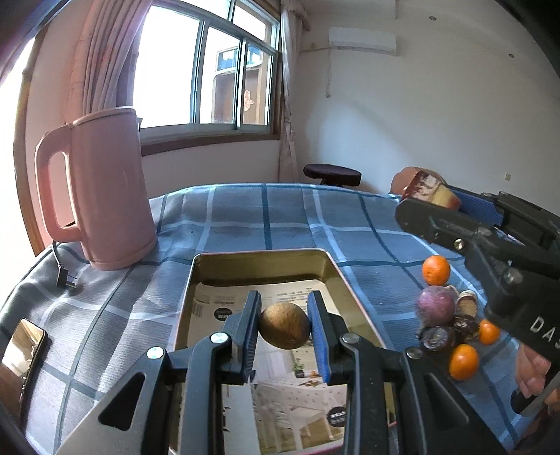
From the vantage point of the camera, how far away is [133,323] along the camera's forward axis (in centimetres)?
17.4

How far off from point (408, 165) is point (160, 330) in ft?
8.785

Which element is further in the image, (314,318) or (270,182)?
(270,182)

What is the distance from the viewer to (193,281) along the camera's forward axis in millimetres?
204

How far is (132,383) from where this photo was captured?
0.048 m

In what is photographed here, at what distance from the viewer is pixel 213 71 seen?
1.202 meters

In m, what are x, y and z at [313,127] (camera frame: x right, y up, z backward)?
(0.386, 1.400, -2.361)

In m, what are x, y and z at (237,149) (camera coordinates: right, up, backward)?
(-0.372, 0.764, -1.662)

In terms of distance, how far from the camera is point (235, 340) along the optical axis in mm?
78

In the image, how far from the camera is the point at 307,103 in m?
2.241

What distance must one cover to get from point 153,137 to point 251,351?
4.238ft

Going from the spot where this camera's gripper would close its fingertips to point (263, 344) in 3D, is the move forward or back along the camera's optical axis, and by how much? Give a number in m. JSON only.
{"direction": "forward", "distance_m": 0.049}

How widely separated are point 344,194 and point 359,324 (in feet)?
1.086

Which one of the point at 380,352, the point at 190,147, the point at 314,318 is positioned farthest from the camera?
the point at 190,147

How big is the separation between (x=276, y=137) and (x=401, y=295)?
232.9cm

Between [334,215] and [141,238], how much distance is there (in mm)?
345

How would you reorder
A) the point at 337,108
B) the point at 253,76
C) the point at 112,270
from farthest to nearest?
the point at 337,108
the point at 253,76
the point at 112,270

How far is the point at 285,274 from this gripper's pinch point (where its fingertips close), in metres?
0.128

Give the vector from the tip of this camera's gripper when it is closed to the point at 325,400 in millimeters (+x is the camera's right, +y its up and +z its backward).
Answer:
(34, -90, -1)

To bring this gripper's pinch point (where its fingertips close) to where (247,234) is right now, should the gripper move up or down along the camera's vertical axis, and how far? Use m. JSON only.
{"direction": "up", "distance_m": 0.046}

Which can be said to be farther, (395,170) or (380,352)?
(395,170)

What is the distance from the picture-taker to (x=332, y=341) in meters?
0.077

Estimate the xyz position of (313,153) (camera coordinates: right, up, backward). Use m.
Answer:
(0.388, 1.092, -2.515)

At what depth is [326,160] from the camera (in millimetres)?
2491

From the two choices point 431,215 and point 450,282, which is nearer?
point 431,215

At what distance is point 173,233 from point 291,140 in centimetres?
229.8

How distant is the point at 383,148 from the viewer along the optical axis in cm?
213.9
